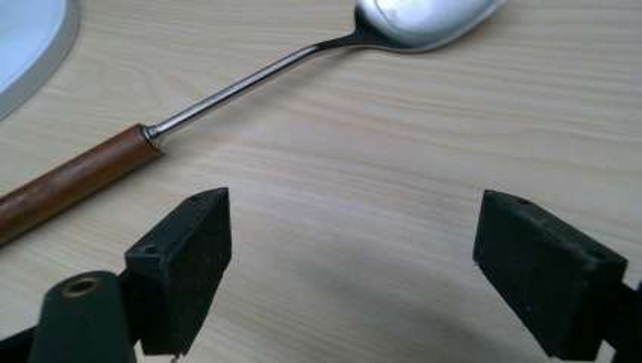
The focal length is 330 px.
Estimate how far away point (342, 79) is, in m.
0.185
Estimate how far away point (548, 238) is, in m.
0.070
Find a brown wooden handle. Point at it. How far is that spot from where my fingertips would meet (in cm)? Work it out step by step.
Where the fingertips would meet: pixel (346, 206), depth: about 11.2 cm
Brown wooden handle: pixel (43, 197), depth: about 15.5 cm
Forward = object depth - fingertip depth = 15.5 - 11.2 = 4.3 cm
Right of the fingertips: about -14.1 cm
Down from the fingertips: about -0.1 cm
Straight-line distance = sqrt(forward^2 + right^2 + down^2) = sqrt(4.3^2 + (-14.1)^2 + (-0.1)^2) = 14.7 cm
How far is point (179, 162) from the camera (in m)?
0.172
